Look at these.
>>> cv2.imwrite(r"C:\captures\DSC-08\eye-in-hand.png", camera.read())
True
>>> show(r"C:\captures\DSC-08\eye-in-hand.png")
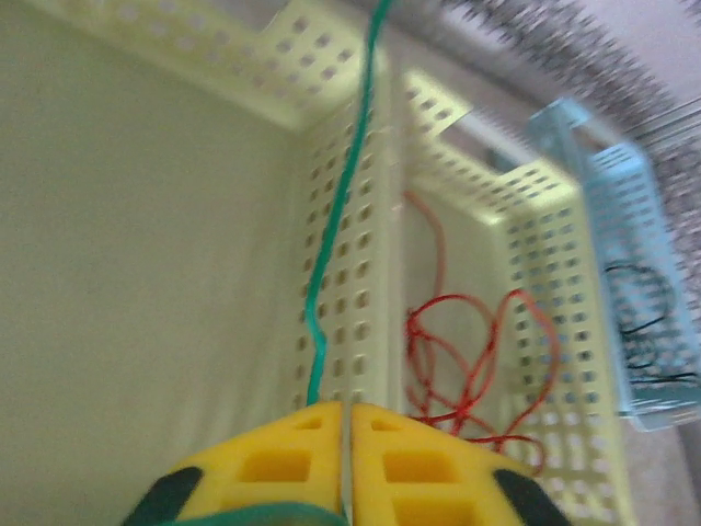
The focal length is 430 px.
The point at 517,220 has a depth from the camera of 0.392 m.
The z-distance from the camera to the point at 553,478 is 0.312 m.
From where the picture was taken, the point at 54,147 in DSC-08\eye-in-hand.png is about 0.197 m away.
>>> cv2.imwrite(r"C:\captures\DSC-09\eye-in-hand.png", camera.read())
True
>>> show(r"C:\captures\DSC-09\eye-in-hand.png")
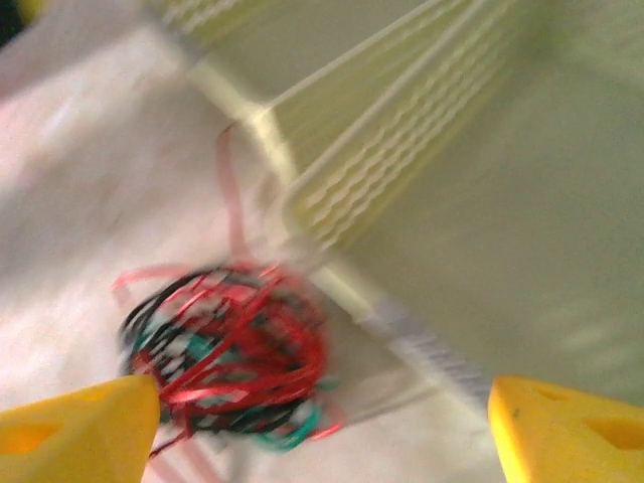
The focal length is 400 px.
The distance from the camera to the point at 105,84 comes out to 0.366 m.
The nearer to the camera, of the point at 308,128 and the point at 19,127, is the point at 308,128.
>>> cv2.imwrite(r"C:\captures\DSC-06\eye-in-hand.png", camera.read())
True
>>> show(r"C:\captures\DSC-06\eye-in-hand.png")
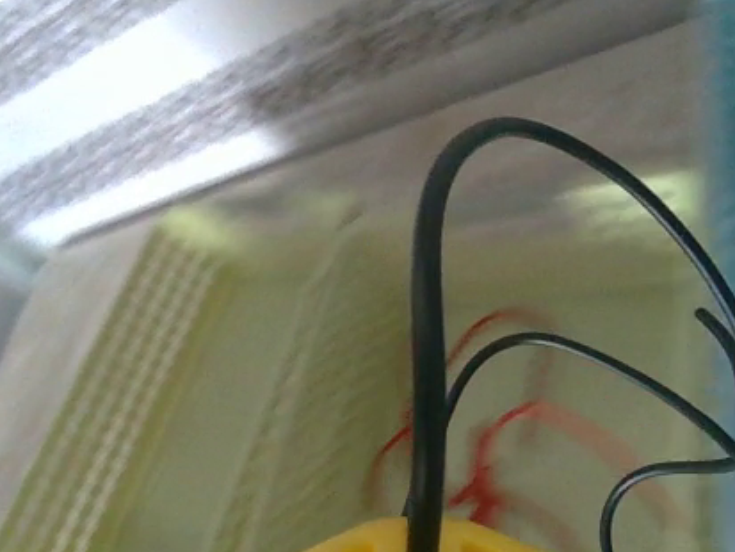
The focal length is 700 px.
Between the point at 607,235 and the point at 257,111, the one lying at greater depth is the point at 257,111.
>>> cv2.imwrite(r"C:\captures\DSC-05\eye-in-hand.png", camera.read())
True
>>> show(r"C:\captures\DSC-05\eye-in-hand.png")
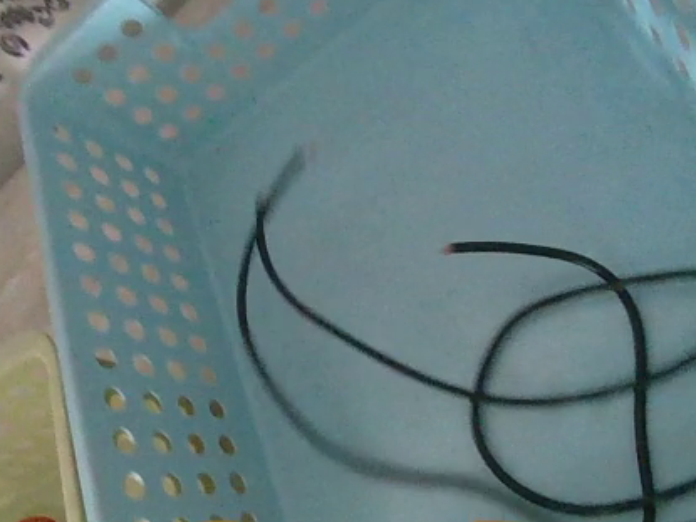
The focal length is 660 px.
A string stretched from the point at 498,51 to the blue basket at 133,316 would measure 0.169 m.
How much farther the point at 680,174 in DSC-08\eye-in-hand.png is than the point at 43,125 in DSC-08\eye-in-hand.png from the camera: 0.450 m.
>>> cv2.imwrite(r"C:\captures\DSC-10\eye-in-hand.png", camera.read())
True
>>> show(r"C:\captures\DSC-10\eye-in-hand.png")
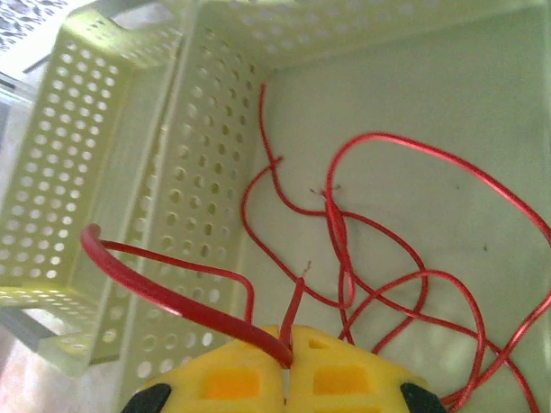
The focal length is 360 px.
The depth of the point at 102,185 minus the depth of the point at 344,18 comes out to 0.163 m.
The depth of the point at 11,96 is 0.688 m.
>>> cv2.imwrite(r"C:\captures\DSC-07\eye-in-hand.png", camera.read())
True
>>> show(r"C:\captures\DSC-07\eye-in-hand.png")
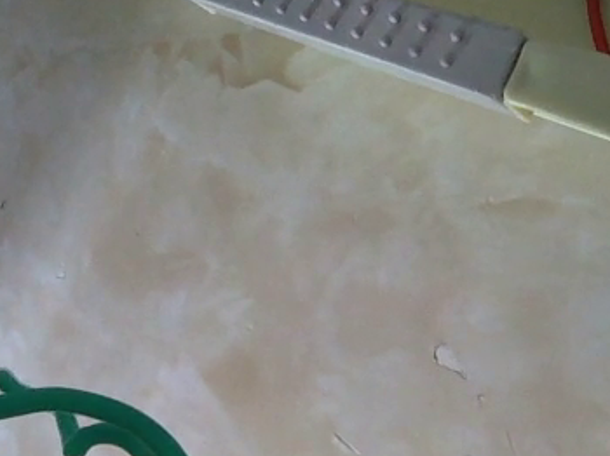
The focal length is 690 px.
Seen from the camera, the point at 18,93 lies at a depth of 0.339 m.
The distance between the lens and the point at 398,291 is 0.203 m.
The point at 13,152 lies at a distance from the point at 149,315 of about 0.123 m.
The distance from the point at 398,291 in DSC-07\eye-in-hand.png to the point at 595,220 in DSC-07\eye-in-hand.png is 0.060 m.
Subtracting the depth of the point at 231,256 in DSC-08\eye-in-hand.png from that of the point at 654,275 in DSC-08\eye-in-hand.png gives 0.246 m.
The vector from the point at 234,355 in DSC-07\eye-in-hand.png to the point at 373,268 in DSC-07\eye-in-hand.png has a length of 0.061 m.
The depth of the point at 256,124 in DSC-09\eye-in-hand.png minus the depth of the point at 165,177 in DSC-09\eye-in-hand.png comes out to -0.053 m.
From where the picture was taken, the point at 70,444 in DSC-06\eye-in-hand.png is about 0.511 m away.
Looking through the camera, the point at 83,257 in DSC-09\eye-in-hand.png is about 0.284 m away.
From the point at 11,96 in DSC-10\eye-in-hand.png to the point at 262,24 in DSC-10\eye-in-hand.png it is 0.668 m.
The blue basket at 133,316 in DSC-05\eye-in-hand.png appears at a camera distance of 0.241 m.
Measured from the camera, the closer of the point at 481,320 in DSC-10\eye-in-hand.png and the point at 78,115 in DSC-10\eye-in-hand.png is the point at 481,320 in DSC-10\eye-in-hand.png.
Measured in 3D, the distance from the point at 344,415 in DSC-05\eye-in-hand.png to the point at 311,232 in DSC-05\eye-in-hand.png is 0.077 m.
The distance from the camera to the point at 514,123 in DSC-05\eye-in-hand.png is 0.242 m.
